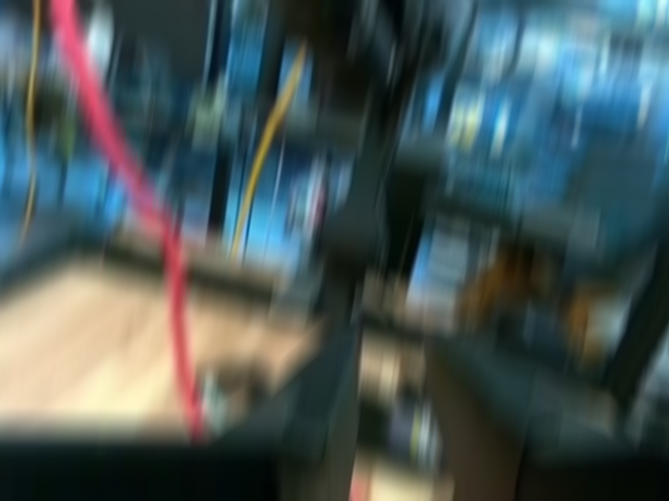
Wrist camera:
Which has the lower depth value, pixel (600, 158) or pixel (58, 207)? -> pixel (600, 158)
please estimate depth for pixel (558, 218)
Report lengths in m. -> 0.93 m
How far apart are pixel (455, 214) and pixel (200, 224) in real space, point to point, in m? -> 2.23 m
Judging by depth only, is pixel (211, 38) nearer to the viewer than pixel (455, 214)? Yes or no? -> no
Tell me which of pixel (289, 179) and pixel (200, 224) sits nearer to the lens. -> pixel (200, 224)
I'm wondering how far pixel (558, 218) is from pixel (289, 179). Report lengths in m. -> 2.69 m
